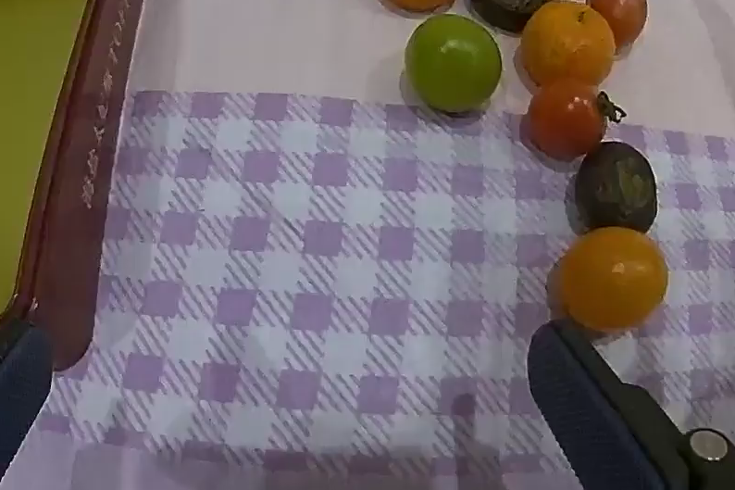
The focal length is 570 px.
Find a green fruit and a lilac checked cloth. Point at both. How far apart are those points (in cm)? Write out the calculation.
Green fruit: pixel (455, 62), depth ≈ 20.8 cm
Lilac checked cloth: pixel (321, 288), depth ≈ 18.9 cm
Offset across the image ≈ 9.5 cm
Depth offset = 20.8 − 18.9 = 1.9 cm
Straight-line distance = √(offset across the image² + depth offset²) = √(9.5² + 1.9²) = 9.7 cm
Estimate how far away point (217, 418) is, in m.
0.167
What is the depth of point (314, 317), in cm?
18.4
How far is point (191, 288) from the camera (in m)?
0.191
